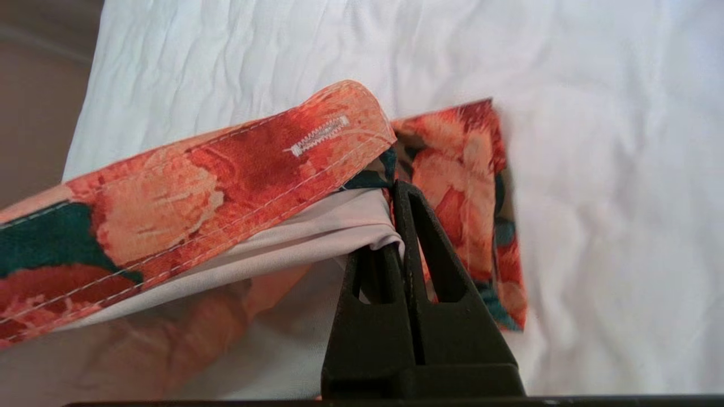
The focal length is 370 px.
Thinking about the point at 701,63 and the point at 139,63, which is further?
the point at 139,63

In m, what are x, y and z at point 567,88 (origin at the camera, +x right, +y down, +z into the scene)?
(0.115, -0.066, 0.202)

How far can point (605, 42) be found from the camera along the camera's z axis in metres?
0.19

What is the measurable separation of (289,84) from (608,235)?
0.29m

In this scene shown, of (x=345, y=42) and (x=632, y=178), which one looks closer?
(x=632, y=178)

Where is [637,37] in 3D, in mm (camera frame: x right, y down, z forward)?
(142, -87, 184)

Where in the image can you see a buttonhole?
(319, 135)

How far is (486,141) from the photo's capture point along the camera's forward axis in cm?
21.7

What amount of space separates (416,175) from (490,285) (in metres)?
0.09

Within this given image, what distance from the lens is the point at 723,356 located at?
0.513 feet

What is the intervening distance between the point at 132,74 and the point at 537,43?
1.919 ft

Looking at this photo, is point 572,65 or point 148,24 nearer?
point 572,65

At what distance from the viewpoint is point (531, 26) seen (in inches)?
8.56

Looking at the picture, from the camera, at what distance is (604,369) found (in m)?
0.18

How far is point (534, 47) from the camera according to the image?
21.6cm

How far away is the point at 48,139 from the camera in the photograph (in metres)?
1.22

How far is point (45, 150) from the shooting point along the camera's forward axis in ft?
3.99

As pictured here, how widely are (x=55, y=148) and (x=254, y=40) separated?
1259 millimetres
